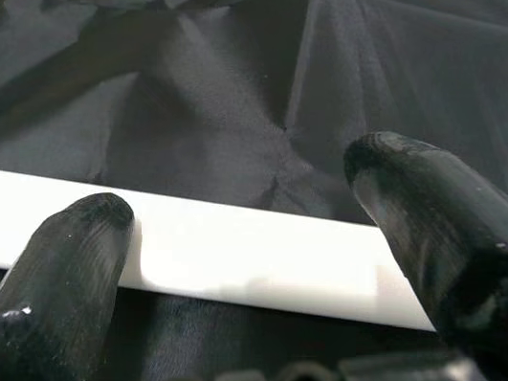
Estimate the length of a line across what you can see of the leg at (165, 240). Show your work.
Actual span ≈ 2.7 cm
Edges: (158, 291), (172, 197)
Span in the image = √((172 - 158)² + (291 - 197)²) = 95 px
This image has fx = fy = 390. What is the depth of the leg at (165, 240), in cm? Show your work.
Depth = focal length · actual span / span in the image = 390 · 2.7 / 95 = 11.1 cm
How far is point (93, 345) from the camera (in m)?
0.073
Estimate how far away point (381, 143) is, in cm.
8.8
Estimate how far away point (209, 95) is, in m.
0.167
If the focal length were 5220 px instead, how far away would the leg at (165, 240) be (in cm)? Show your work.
Depth = focal length · actual span / span in the image = 5220 · 2.7 / 95 = 148.4 cm
